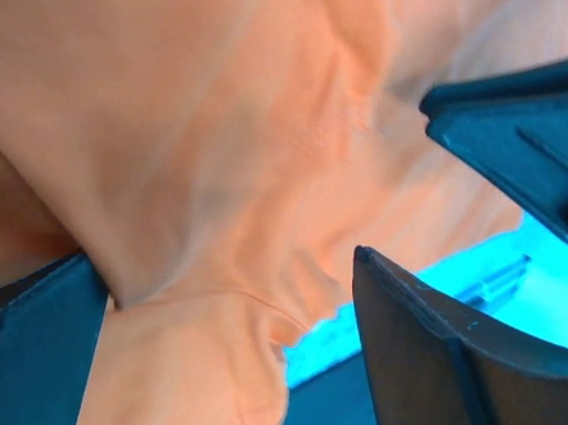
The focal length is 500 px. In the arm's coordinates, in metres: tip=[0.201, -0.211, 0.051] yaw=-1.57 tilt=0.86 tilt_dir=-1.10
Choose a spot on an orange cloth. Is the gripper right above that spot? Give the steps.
Orange cloth: pixel (198, 63)
Going straight down, the gripper lands at: (153, 206)
Gap right in the picture ≈ 0.021 m
Gap up in the picture ≈ 0.046 m
Picture right, in the arm's axes = (cos(yaw), sin(yaw)) = (cos(-1.57), sin(-1.57)) = (0.001, -1.000)
Picture up, in the arm's axes = (-sin(yaw), cos(yaw)) = (1.000, 0.001)
Move = gap right * picture right + gap up * picture up = 0.021 * (0.001, -1.000) + 0.046 * (1.000, 0.001) = (0.046, -0.021) m
Goal = tip + move = (0.201, -0.211) + (0.046, -0.021) = (0.247, -0.232) m
Length of the move = sqrt(0.046^2 + (-0.021)^2) = 0.051 m
Lined up (within 0.02 m)? 0.051 >= 0.02, so no
